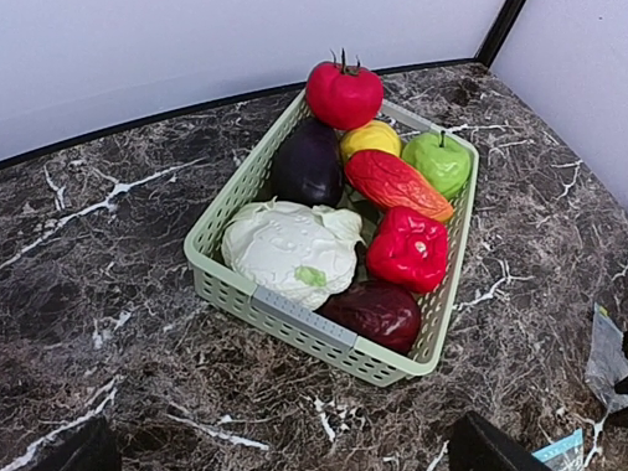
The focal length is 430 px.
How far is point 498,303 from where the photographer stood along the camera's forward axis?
453mm

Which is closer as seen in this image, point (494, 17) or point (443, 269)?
point (443, 269)

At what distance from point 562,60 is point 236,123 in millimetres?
679

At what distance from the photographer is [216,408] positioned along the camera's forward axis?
1.051 feet

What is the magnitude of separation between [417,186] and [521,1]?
0.64 m

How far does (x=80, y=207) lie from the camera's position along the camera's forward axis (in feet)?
1.27

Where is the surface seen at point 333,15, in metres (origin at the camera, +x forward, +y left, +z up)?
(0.549, -0.032, 0.311)

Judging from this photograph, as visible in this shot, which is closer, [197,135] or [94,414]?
[94,414]

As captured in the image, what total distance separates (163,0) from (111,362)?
371 millimetres

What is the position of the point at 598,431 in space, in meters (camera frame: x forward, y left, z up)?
(0.384, -0.334, -0.228)

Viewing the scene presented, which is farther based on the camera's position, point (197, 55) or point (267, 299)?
point (197, 55)

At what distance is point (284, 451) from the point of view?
0.31 metres

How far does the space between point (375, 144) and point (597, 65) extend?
0.59 meters

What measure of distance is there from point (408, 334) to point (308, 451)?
126 mm

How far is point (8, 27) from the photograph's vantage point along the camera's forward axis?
30.4 cm

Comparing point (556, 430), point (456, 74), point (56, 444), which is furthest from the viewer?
point (456, 74)

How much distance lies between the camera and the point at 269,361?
0.35m

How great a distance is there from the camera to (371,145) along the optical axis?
17.13 inches

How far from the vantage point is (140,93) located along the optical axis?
47.5 centimetres

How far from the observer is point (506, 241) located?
51.3 centimetres

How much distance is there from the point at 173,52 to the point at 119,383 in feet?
1.22

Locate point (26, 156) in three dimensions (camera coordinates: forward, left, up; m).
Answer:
(0.405, 0.328, 0.089)

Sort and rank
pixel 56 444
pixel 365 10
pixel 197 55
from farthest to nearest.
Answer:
pixel 365 10 → pixel 197 55 → pixel 56 444
